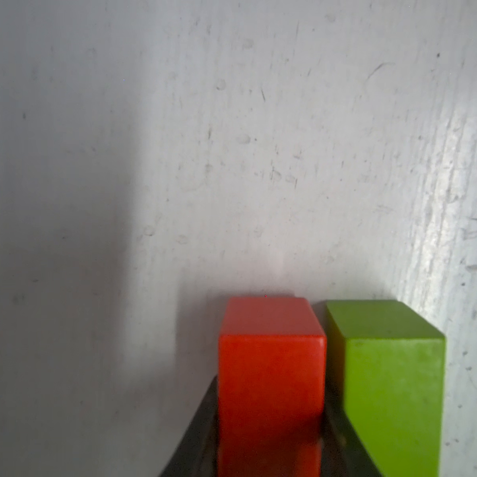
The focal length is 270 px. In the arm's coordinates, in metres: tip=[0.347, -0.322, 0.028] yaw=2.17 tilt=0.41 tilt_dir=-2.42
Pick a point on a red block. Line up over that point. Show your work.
Red block: at (271, 378)
Going straight down, the gripper lands at: (268, 384)
Gap right in the image ≈ 0.002 m
Gap up in the image ≈ 0.015 m
Image right, in the arm's axes = (cos(yaw), sin(yaw)) = (cos(2.17), sin(2.17)) = (-0.564, 0.826)
Image up, in the arm's axes = (-sin(yaw), cos(yaw)) = (-0.826, -0.564)
Move = gap right · image right + gap up · image up = 0.002 · (-0.564, 0.826) + 0.015 · (-0.826, -0.564) = (-0.014, -0.007) m
New position = tip + move = (0.347, -0.322) + (-0.014, -0.007) = (0.333, -0.329) m
Length of the move = √((-0.014)² + (-0.007)²) = 0.016 m
Lined up before moving (within 0.02 m)? 0.016 < 0.02, so yes
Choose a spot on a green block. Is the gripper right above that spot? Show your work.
Green block: at (385, 345)
Going straight down, the gripper lands at: (268, 384)
Gap right in the image ≈ 0.034 m
Gap up in the image ≈ 0.022 m
Image right, in the arm's axes = (cos(yaw), sin(yaw)) = (cos(2.17), sin(2.17)) = (-0.564, 0.826)
Image up, in the arm's axes = (-sin(yaw), cos(yaw)) = (-0.826, -0.564)
Move = gap right · image right + gap up · image up = 0.034 · (-0.564, 0.826) + 0.022 · (-0.826, -0.564) = (-0.037, 0.016) m
New position = tip + move = (0.347, -0.322) + (-0.037, 0.016) = (0.310, -0.306) m
Length of the move = √((-0.037)² + 0.016²) = 0.040 m
Lined up (within 0.02 m)? 0.040 ≥ 0.02, so no
